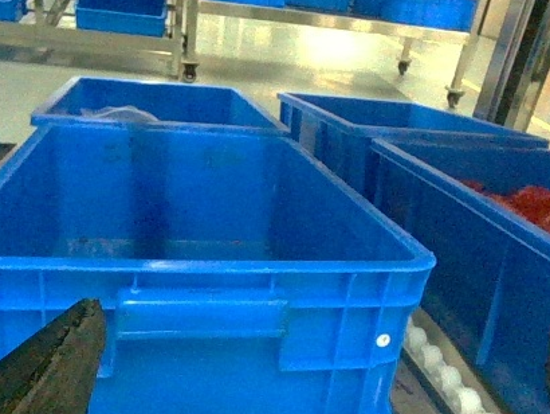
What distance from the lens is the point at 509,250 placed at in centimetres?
49.5

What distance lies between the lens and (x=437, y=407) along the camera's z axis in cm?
52.1

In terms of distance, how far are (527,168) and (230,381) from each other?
27.28 inches

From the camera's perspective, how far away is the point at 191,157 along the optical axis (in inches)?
28.70

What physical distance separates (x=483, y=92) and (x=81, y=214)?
0.901 metres

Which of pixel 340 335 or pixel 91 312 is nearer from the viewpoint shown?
pixel 91 312

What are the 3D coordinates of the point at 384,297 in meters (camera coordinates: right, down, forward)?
(0.072, 0.060, 0.356)

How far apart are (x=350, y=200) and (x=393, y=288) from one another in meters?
0.147

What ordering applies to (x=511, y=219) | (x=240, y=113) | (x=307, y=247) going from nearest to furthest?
(x=511, y=219), (x=307, y=247), (x=240, y=113)

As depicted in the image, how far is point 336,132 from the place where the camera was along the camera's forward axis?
87.0 cm

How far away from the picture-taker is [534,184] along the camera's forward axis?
2.893ft

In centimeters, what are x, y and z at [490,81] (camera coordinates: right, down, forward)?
(45.6, -26.6, 116.2)

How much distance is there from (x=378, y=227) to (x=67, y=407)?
368 millimetres

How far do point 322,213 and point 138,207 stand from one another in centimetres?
29.1

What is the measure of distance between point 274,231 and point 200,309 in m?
0.447

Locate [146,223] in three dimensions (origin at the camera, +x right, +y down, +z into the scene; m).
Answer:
(-0.179, 0.024, 0.748)

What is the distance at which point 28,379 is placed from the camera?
0.243 ft

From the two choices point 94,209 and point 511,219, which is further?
point 94,209

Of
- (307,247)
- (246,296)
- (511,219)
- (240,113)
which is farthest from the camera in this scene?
(240,113)

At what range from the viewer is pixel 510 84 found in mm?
1113

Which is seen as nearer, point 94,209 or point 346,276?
point 346,276

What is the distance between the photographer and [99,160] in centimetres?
70.1

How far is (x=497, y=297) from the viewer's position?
1.689ft
